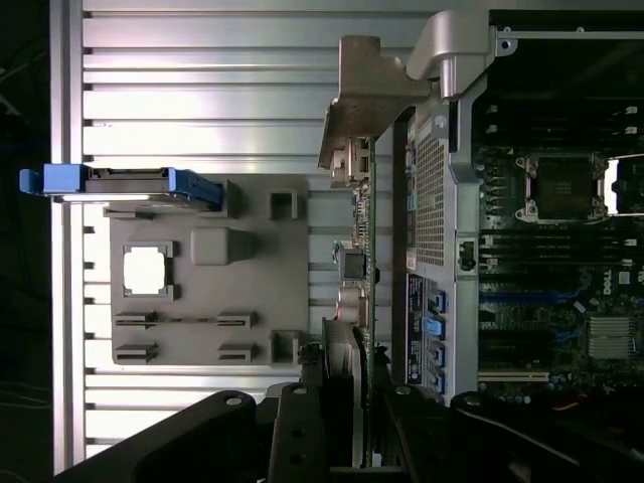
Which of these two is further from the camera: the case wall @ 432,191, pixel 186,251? pixel 186,251
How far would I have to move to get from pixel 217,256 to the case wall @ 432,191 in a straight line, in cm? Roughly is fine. 18 centimetres
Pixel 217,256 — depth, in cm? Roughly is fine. 29 centimetres
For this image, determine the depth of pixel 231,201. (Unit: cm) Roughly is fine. 41 centimetres
